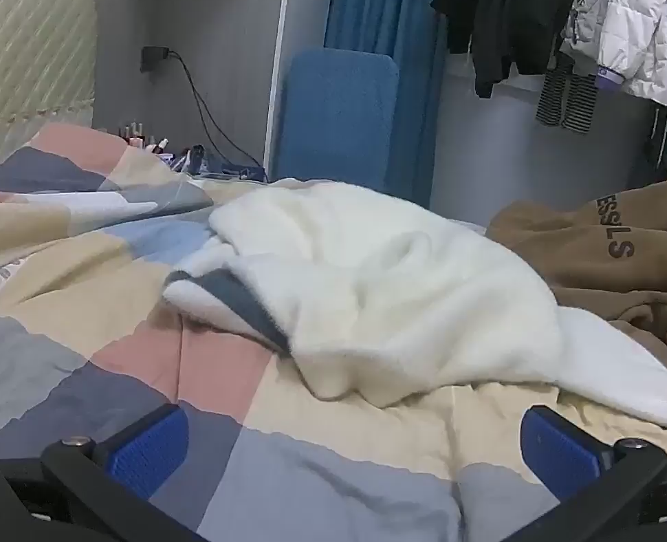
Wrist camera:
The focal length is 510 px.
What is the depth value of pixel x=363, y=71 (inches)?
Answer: 62.5 in, roughly.
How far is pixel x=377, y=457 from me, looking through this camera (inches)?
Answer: Looks like 14.5 in.
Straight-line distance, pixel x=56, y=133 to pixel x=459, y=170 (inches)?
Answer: 77.5 in or so.
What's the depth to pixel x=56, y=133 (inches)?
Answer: 33.0 in, roughly.
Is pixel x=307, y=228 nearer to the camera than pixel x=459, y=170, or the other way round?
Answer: Pixel x=307, y=228 is the nearer one.
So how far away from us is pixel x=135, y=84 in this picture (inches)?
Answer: Close to 60.5 in.
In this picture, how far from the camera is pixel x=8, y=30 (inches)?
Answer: I'd estimate 33.9 in.
